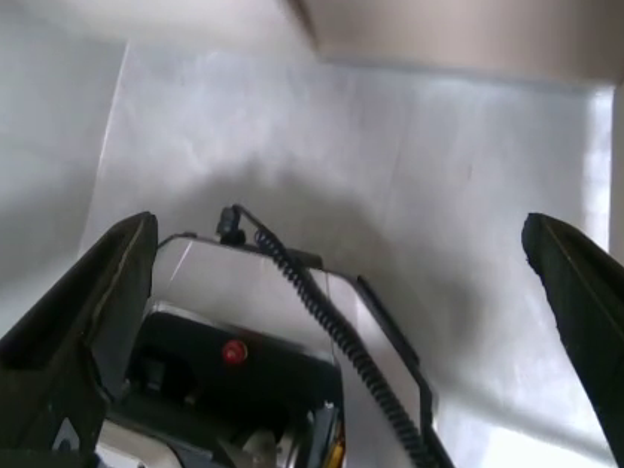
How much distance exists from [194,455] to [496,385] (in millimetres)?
492

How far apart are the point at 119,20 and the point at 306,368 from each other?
0.52 m

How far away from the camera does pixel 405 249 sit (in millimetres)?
762

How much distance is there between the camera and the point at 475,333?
72.8 cm

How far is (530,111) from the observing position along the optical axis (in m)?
0.72

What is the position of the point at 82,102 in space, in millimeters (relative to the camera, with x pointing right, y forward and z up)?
(-405, 856, 233)

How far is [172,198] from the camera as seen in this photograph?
34.62 inches

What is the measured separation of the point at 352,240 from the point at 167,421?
1.411ft

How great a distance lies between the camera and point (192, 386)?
59.4 cm

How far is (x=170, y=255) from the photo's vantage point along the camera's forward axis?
610 millimetres

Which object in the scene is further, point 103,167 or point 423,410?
point 103,167

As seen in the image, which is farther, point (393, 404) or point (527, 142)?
point (527, 142)

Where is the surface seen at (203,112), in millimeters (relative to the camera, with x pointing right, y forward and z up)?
(-192, 862, 215)

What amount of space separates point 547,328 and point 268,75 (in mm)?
592

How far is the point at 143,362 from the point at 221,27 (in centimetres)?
43.0

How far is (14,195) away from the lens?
30.97 inches

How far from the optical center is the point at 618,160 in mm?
540

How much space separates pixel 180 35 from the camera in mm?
660

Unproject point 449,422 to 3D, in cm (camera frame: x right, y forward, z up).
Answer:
(20.7, 73.6, -28.5)

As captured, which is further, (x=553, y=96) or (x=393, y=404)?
(x=553, y=96)

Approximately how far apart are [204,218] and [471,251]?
0.45 meters
